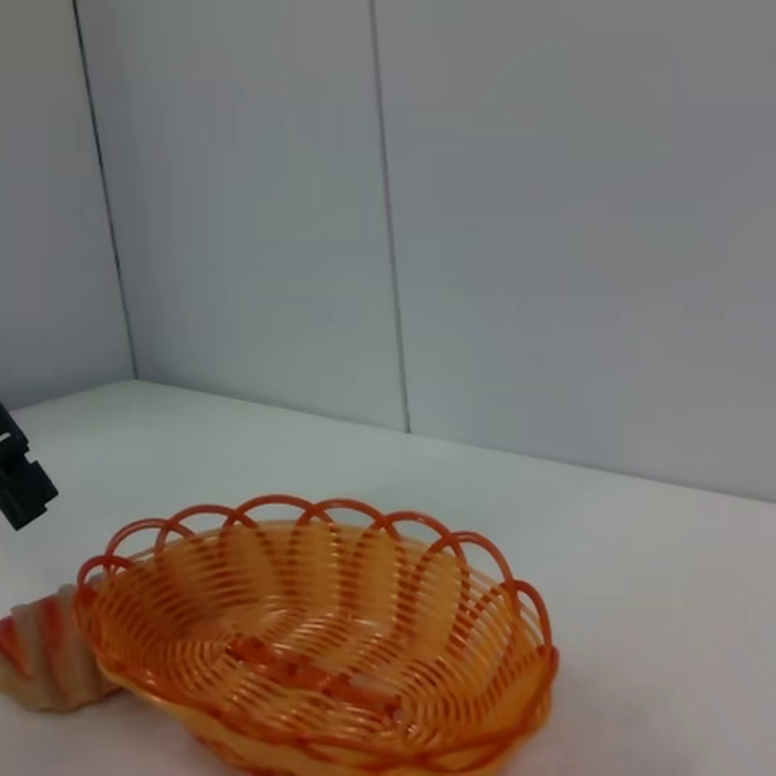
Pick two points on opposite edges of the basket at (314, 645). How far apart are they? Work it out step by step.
Actual span ≈ 16.9 cm
Opposite edges: (86, 636), (550, 636)
Span in pixels = 550 - 86 = 464 px
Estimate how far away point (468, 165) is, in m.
0.599
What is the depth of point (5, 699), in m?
0.426
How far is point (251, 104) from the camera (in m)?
0.749
